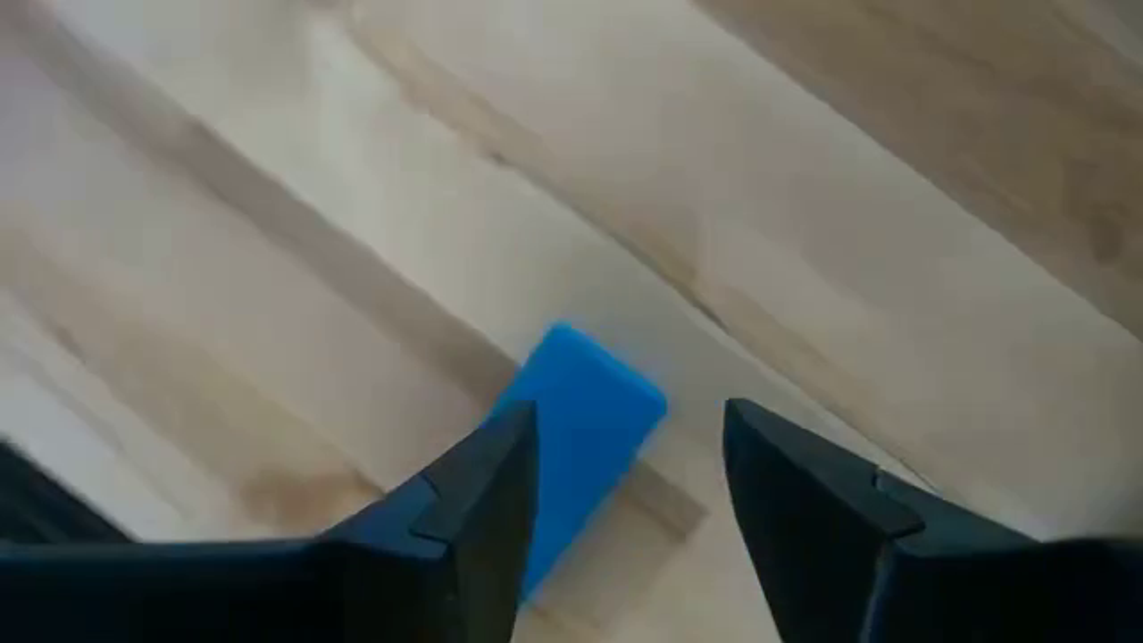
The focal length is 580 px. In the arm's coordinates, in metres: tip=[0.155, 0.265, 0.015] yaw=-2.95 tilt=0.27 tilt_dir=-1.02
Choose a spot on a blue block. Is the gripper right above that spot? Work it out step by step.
Blue block: pixel (600, 408)
Spot straight below the gripper: (638, 405)
Offset right in the image ≈ -0.008 m
Offset up in the image ≈ 0.000 m
Image right, in the arm's axes = (cos(yaw), sin(yaw)) = (cos(-2.95), sin(-2.95)) = (-0.982, -0.190)
Image up, in the arm's axes = (-sin(yaw), cos(yaw)) = (0.190, -0.982)
Move = offset right × image right + offset up × image up = -0.008 × (-0.982, -0.190) + 0.000 × (0.190, -0.982) = (0.008, 0.002) m
Target = tip + move = (0.155, 0.265) + (0.008, 0.002) = (0.163, 0.267) m
Length of the move = √(0.008² + 0.002²) = 0.008 m
Lined up (within 0.02 m)? 0.008 < 0.02, so yes
